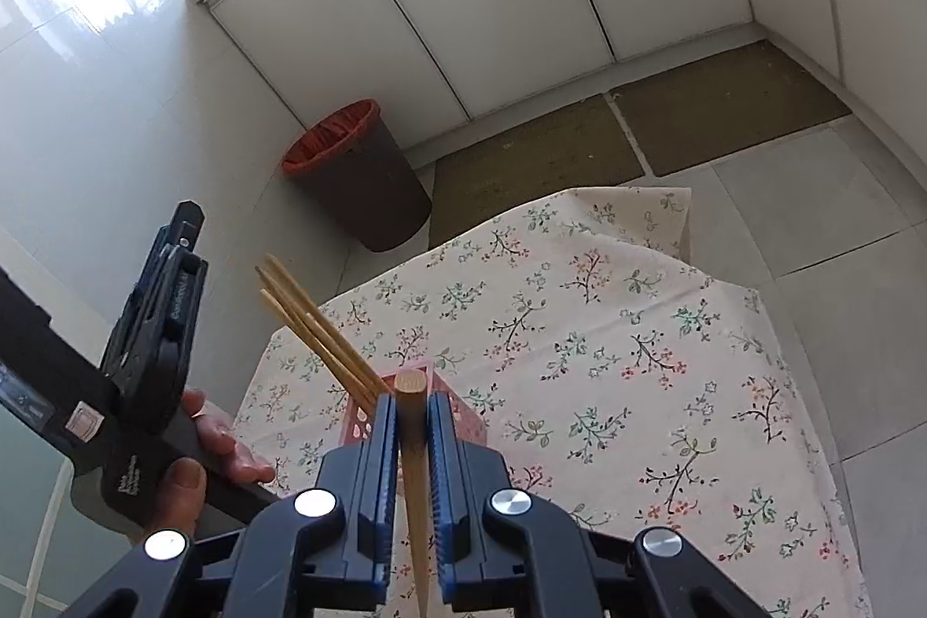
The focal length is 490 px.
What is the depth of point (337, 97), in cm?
117.4
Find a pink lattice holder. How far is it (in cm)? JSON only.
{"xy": [353, 422], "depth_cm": 35.7}
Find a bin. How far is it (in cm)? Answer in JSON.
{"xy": [349, 160], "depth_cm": 98.9}
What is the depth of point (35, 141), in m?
0.560
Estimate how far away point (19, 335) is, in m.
0.143
